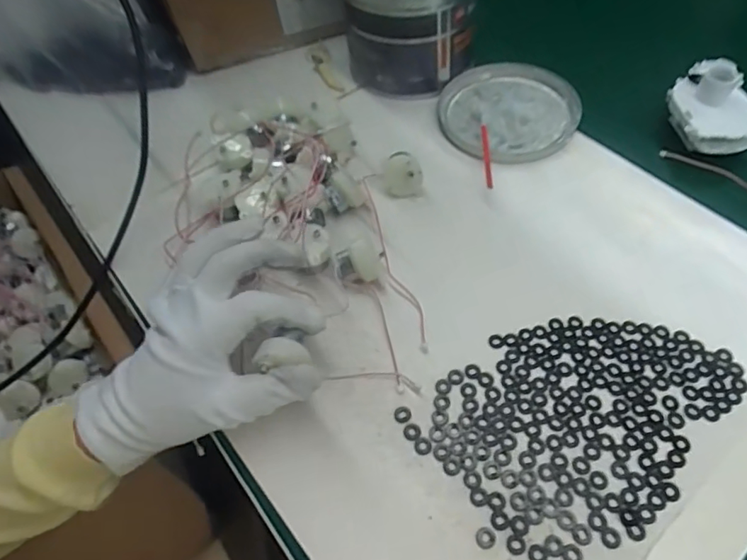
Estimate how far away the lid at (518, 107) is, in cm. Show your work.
Edges: (436, 113), (582, 113)
Physical size ~ 13.9 cm
Size in the image = 582 - 436 = 146 px
Focal length ~ 530 px
Depth = focal length * physical size / size in the image = 530 * 13.9 / 146 = 50.5 cm
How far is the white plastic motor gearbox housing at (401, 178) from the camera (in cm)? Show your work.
Edges: (401, 151), (401, 198)
Physical size ~ 3.9 cm
Size in the image = 198 - 151 = 47 px
Depth = focal length * physical size / size in the image = 530 * 3.9 / 47 = 44.0 cm
